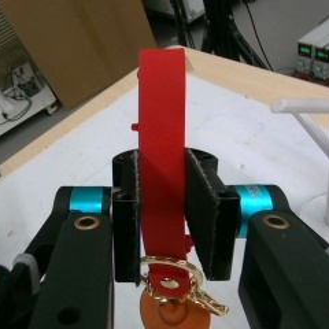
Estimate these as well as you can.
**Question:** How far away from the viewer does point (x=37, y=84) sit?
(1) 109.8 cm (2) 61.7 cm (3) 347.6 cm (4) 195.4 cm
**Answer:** (4) 195.4 cm

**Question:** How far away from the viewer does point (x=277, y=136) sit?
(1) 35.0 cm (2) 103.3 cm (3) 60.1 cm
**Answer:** (1) 35.0 cm

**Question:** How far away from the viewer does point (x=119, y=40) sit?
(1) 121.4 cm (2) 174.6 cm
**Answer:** (2) 174.6 cm

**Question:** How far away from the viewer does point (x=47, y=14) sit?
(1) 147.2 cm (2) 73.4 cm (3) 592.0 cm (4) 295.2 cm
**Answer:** (1) 147.2 cm

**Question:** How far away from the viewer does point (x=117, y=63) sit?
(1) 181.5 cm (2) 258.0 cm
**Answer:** (1) 181.5 cm

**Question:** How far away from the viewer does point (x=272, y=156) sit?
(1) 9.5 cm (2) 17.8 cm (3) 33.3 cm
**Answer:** (3) 33.3 cm

